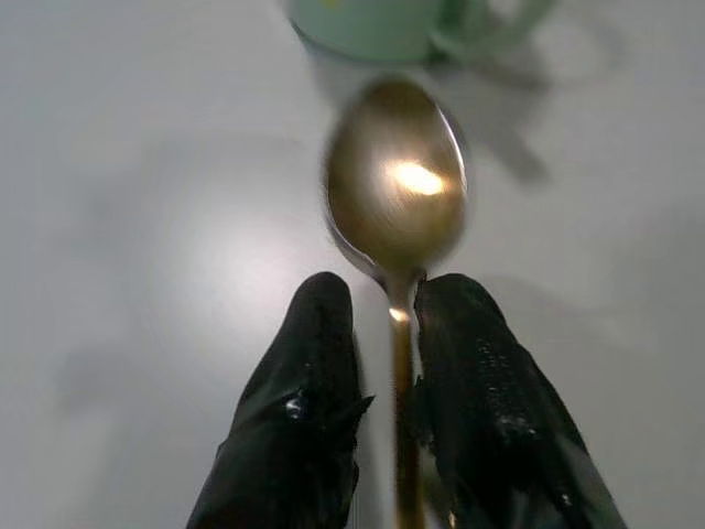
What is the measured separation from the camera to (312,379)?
0.066 m

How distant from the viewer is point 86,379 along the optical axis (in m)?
0.109

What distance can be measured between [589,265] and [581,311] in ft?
0.044

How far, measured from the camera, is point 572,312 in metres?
0.114

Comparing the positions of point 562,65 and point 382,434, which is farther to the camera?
point 562,65

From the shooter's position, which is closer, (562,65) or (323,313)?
(323,313)

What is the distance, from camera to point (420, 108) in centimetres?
12.8

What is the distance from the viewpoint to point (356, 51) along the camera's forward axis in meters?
0.143

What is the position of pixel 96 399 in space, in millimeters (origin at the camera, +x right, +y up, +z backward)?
(-61, -34, -107)

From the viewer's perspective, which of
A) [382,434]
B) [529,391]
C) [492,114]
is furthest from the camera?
[492,114]

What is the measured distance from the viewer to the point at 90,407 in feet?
0.348

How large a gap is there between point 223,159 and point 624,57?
0.467ft

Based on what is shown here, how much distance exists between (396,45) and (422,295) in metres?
0.083

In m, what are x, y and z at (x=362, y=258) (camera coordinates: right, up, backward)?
(0.003, 0.000, -0.112)

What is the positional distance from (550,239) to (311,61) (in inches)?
3.92

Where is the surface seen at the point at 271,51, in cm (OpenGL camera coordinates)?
(-2.8, 7.3, -15.7)

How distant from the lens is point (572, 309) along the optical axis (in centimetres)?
11.4

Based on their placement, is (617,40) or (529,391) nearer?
(529,391)

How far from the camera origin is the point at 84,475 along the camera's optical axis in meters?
0.099

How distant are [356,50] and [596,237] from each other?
9.2 centimetres

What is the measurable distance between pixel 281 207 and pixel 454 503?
0.291 feet

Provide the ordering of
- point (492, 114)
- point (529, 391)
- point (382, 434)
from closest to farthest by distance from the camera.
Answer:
point (529, 391) < point (382, 434) < point (492, 114)

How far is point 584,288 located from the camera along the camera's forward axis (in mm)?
116
